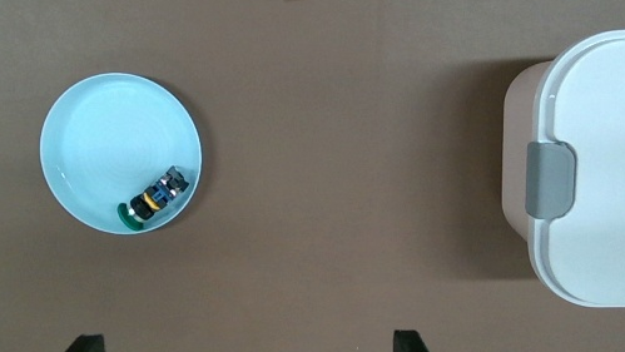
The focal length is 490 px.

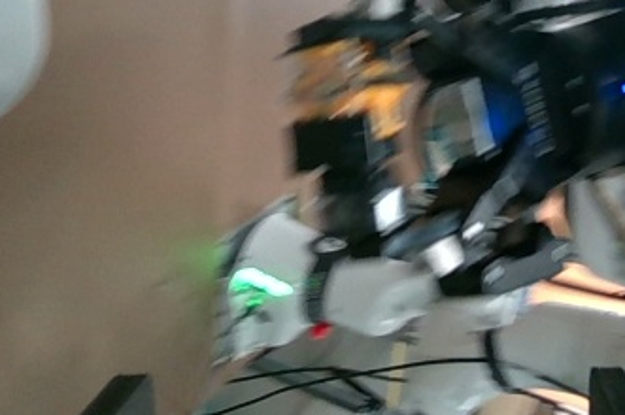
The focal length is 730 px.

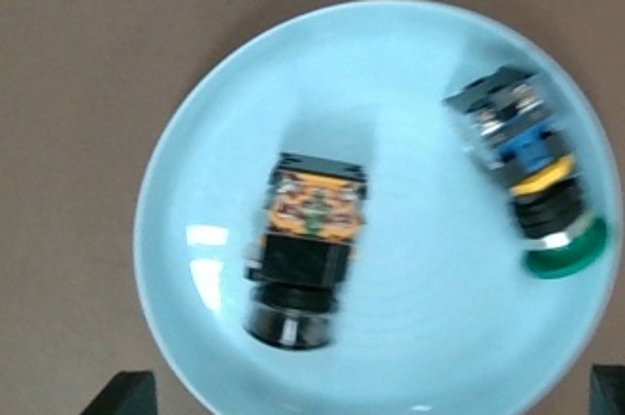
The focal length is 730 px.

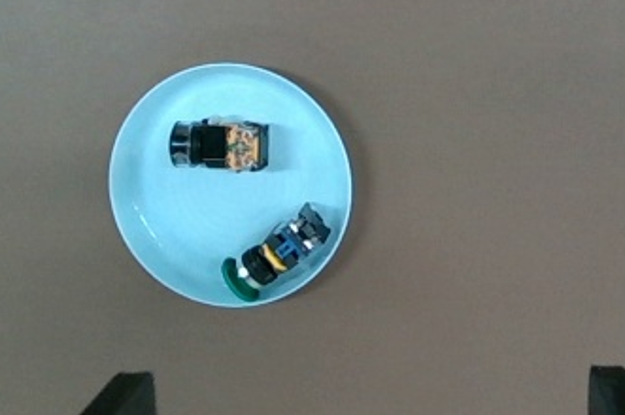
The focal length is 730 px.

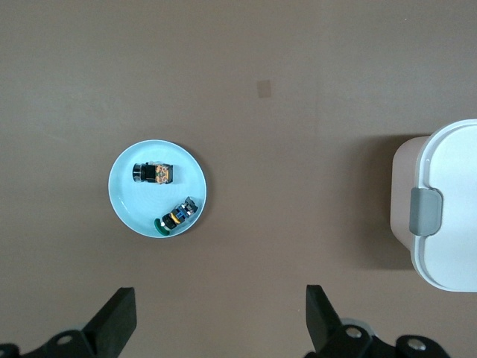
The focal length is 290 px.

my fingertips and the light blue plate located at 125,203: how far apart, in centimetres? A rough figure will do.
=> 45 centimetres
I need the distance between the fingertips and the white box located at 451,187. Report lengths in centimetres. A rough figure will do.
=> 36 centimetres
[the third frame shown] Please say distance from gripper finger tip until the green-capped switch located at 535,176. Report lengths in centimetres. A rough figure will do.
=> 12 centimetres
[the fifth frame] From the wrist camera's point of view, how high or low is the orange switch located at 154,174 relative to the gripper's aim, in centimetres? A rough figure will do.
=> up 5 centimetres
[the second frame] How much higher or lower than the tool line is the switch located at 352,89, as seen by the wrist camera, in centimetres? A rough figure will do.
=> up 6 centimetres
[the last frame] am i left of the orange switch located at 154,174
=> no
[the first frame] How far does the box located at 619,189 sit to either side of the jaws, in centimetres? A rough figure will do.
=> right 29 centimetres
